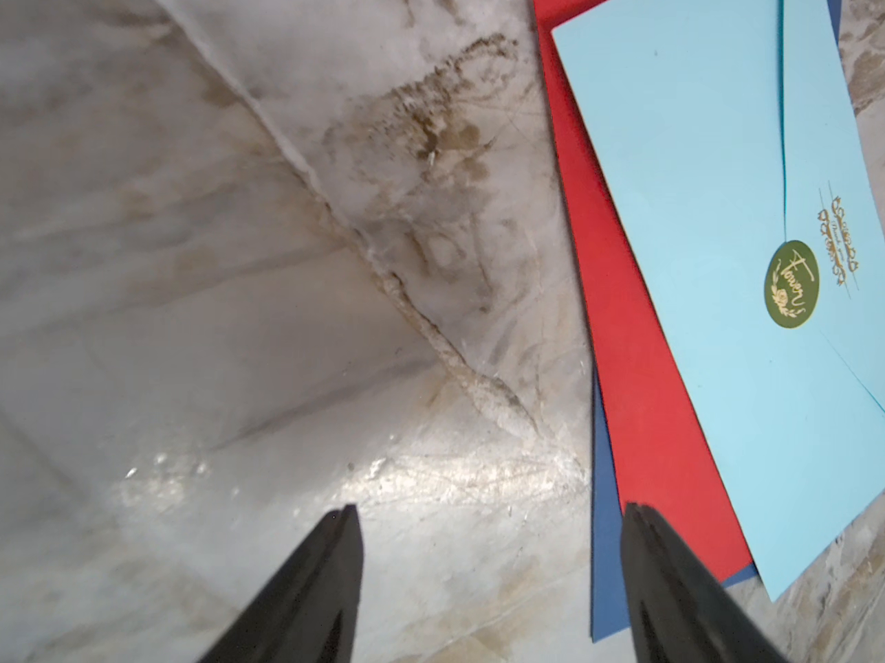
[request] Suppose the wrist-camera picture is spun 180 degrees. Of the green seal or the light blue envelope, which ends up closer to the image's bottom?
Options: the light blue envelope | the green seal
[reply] the light blue envelope
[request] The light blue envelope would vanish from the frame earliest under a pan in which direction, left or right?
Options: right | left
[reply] left
